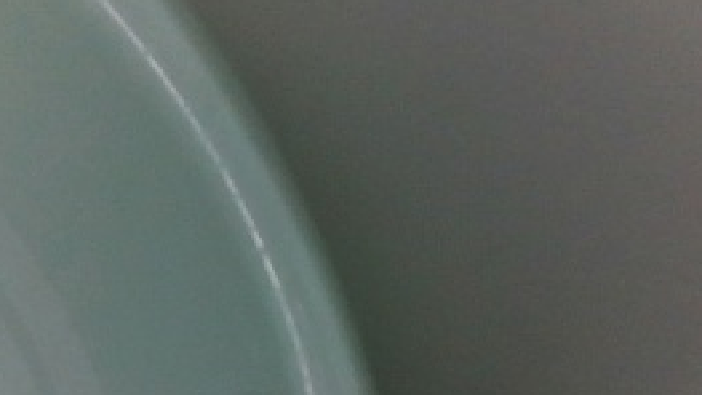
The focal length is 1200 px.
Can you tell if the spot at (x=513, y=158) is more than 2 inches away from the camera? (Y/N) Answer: Y.
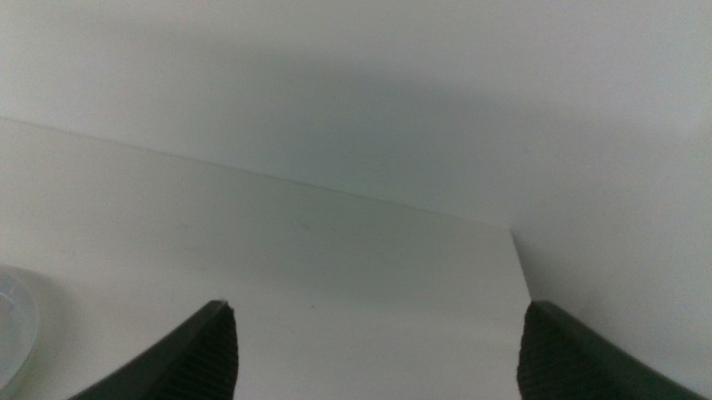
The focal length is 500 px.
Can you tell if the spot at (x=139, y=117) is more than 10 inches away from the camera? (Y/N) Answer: Y.
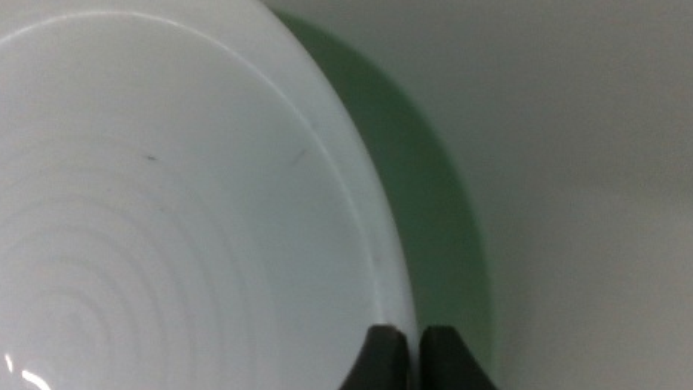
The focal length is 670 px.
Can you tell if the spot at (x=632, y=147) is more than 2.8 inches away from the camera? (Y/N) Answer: Y.
